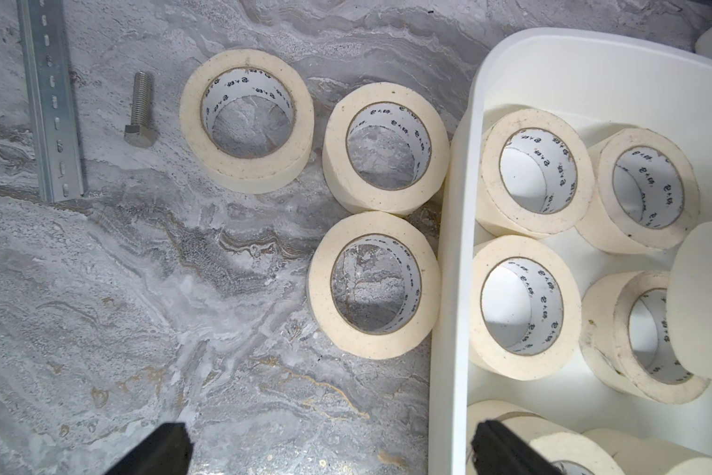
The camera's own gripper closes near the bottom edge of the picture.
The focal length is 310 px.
lateral correction for the steel bolt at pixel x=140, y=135 (mm) ... left by 167
tool tip to the top roll at pixel x=240, y=73 (mm) ... 292
wrist frame vert delta from the gripper axis to the steel bolt (mm) ... up by 58
TCP advance needed to reach the steel bolt (mm) ... 229
